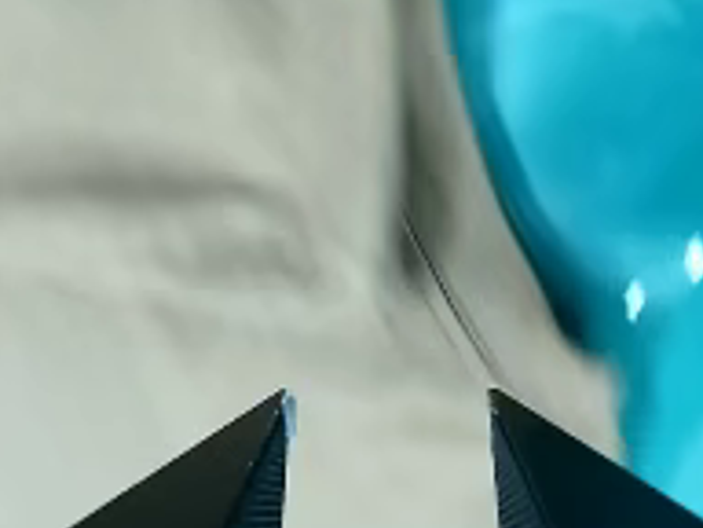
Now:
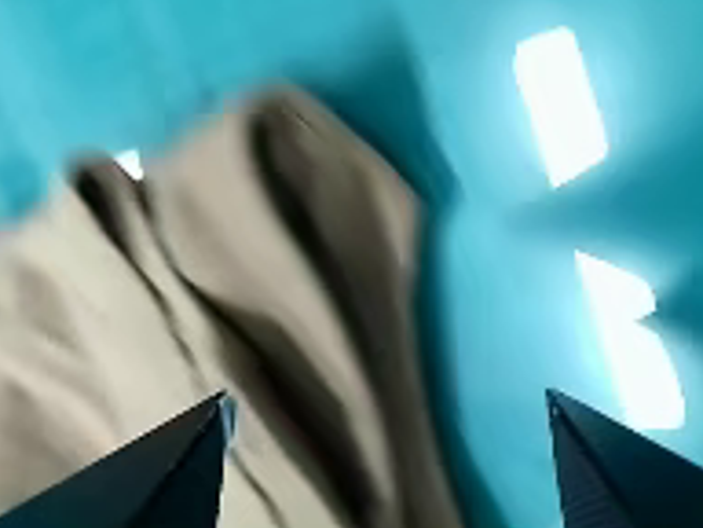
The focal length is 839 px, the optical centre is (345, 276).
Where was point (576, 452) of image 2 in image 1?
on the gripper
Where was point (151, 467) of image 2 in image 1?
on the gripper
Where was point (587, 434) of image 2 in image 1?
on the gripper
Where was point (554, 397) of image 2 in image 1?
on the gripper
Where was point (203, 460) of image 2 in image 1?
on the gripper
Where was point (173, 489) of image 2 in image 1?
on the gripper
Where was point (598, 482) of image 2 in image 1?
on the gripper
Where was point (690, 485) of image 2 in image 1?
on the gripper
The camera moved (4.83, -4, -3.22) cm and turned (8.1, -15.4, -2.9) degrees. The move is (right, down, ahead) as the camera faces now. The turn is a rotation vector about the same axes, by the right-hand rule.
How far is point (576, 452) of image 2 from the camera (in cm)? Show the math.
Same point in image 1: it moves with the camera, so can't triangulate
Depth ~ 14.5 cm
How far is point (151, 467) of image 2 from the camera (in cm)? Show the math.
Same point in image 1: it moves with the camera, so can't triangulate
Depth ~ 12.9 cm
